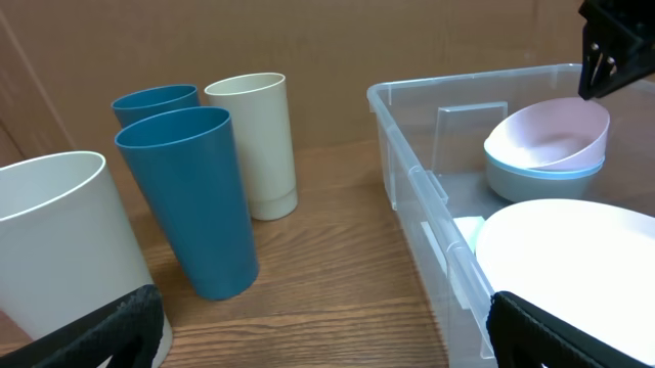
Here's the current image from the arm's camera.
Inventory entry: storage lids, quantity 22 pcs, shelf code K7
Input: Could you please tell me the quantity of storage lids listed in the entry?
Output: 22 pcs
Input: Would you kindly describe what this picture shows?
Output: Several blue and off-white cups stand on a wood-grain surface beside a clear plastic bin holding bowls and a white plate-like item, with dark gripper parts at the edges.
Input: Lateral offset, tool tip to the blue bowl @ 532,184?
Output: Right by 0.217 meters.
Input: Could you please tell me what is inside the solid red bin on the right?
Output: The bin on the right is actually clear and see-through rather than red, and it holds bowls and a white plate-like item.
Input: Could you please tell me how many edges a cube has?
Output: Twelve edges
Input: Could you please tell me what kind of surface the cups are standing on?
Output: They are standing on a brown surface with a wood-grain look.
